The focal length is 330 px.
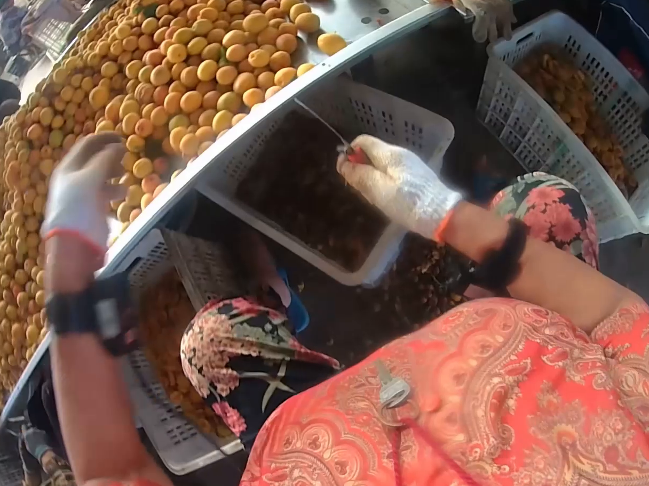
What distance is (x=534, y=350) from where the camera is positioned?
18.2 centimetres

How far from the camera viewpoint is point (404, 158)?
0.983 ft

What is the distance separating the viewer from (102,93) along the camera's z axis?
1.820ft

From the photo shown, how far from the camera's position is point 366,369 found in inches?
10.37

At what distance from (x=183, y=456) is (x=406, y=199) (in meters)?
0.80

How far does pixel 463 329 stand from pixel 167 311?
2.758ft

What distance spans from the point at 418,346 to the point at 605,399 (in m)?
0.16

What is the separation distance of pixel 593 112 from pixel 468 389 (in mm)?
903

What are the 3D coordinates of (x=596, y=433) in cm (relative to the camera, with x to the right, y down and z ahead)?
(14.8, 10.0, 10.7)

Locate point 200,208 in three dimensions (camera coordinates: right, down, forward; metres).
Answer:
(-0.408, -0.117, 1.022)

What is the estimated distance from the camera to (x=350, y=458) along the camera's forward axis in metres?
0.19

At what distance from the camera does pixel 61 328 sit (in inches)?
7.99

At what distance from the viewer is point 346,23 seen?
1.671ft

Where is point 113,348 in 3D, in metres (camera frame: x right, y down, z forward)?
(-0.175, 0.085, 0.219)

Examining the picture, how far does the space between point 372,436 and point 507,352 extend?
111 mm

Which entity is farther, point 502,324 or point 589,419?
point 502,324

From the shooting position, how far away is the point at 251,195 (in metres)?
0.91

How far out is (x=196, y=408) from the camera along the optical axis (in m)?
0.74

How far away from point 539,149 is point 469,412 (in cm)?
74.6
